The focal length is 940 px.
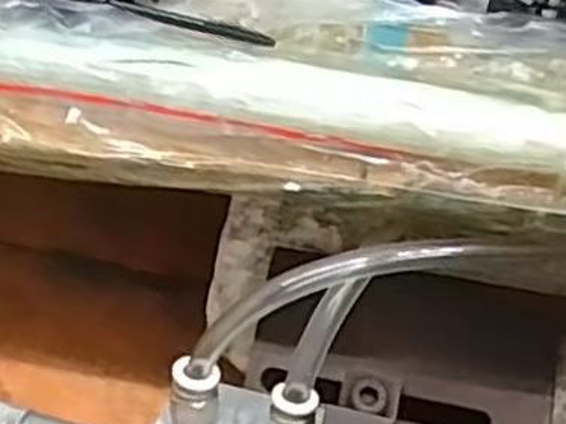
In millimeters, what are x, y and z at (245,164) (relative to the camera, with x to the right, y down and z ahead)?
(-11, -15, 289)

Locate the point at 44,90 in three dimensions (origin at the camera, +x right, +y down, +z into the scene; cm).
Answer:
(-7.8, -4.0, 30.1)

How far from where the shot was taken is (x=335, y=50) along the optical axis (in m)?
0.311

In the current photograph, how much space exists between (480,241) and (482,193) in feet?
0.071

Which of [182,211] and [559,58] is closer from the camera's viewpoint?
[559,58]

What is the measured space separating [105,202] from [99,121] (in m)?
0.137

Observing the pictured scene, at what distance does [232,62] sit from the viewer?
11.35 inches

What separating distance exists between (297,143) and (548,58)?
87 millimetres

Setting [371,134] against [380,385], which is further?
[380,385]

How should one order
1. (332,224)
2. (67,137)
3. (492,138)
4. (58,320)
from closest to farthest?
(492,138) < (67,137) < (332,224) < (58,320)

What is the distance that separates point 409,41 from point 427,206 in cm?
6.4

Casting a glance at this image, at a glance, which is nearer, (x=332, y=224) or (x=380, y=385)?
(x=380, y=385)

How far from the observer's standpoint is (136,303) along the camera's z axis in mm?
419

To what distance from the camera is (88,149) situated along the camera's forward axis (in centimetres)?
29.8

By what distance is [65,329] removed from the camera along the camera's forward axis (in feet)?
1.364

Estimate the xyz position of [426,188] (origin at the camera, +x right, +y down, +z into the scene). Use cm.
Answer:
(4.2, -0.7, 27.9)

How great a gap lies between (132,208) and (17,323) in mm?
72

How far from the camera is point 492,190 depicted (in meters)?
0.275

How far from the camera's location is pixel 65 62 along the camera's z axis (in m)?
0.300

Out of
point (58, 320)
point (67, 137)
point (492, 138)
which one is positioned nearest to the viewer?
point (492, 138)

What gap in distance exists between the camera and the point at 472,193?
0.906 ft

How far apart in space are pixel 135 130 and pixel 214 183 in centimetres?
3.0

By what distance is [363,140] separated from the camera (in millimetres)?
281
